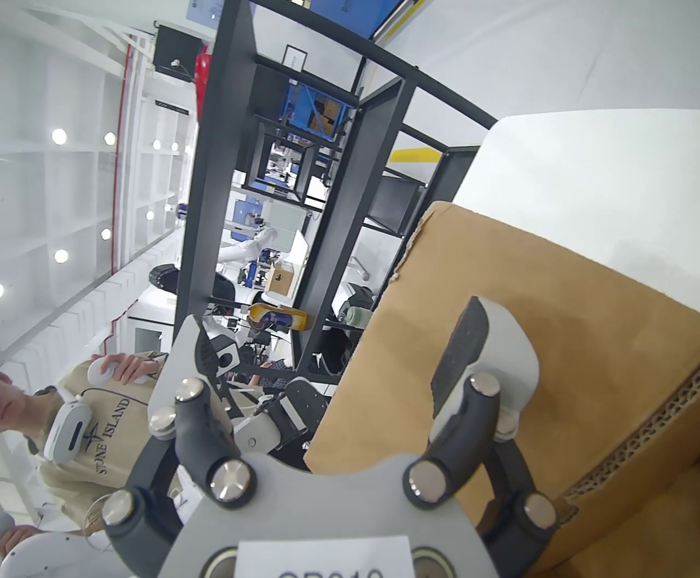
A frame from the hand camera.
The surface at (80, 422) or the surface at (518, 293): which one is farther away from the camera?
surface at (80, 422)
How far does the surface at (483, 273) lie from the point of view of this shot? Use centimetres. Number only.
11.4
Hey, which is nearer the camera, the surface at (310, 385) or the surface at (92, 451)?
surface at (310, 385)
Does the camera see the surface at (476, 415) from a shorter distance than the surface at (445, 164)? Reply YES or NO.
YES
